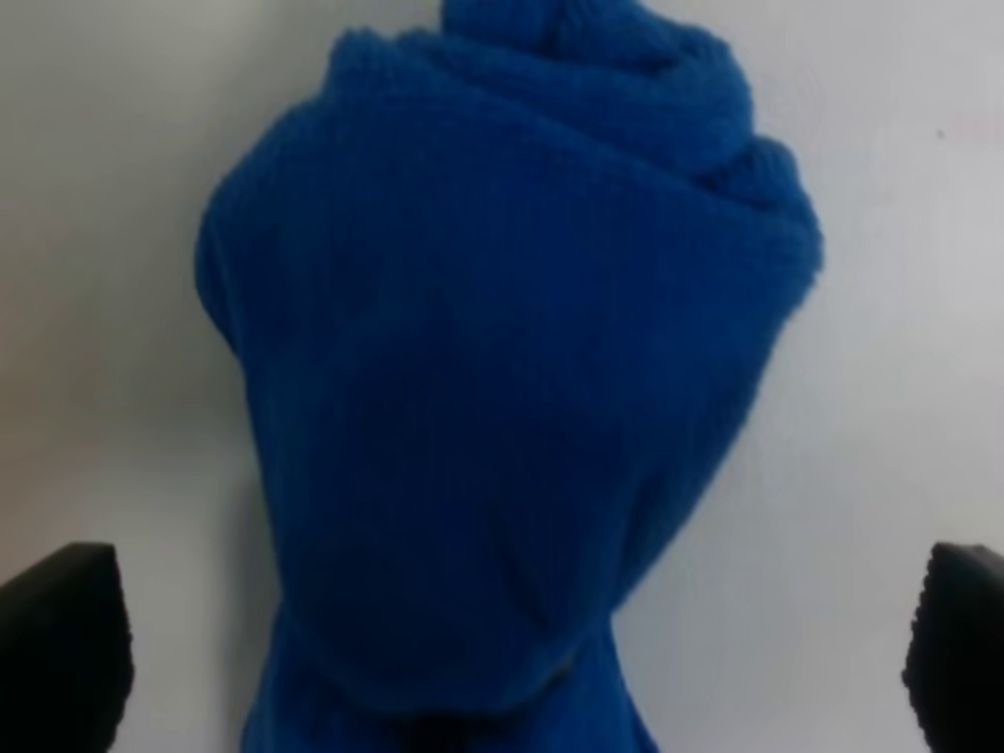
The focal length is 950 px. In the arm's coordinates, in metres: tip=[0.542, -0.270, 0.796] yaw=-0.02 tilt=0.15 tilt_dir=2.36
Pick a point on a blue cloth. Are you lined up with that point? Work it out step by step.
Blue cloth: at (502, 394)
Spot straight below the gripper: (525, 615)
Gap right in the picture ≈ -0.003 m
Gap up in the picture ≈ 0.033 m
Picture right, in the arm's axes = (cos(yaw), sin(yaw)) = (cos(-0.02), sin(-0.02)) = (1.000, -0.020)
Picture up, in the arm's axes = (-sin(yaw), cos(yaw)) = (0.020, 1.000)
Move = gap right · picture right + gap up · picture up = -0.003 · (1.000, -0.020) + 0.033 · (0.020, 1.000) = (-0.002, 0.033) m
Goal = tip + move = (0.542, -0.270) + (-0.002, 0.033) = (0.540, -0.237) m
Distance to move = √((-0.002)² + 0.033²) = 0.033 m
Lined up (within 0.02 m)? 0.033 ≥ 0.02, so no
